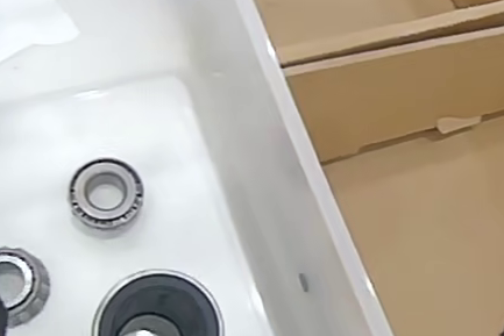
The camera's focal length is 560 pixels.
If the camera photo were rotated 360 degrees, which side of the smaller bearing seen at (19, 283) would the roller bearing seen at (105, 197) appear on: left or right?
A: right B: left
A: right
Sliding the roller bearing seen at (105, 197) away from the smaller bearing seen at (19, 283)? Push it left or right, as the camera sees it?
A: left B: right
B: right
